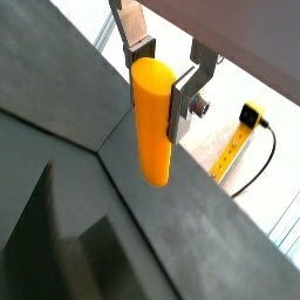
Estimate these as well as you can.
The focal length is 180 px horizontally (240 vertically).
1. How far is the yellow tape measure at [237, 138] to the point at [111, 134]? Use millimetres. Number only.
335
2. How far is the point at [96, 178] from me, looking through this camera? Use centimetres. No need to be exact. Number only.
39
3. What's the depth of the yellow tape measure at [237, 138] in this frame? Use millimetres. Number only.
479
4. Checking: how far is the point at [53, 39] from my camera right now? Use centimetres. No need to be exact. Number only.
38
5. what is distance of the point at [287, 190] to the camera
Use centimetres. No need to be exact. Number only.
43
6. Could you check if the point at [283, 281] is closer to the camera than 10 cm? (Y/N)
N
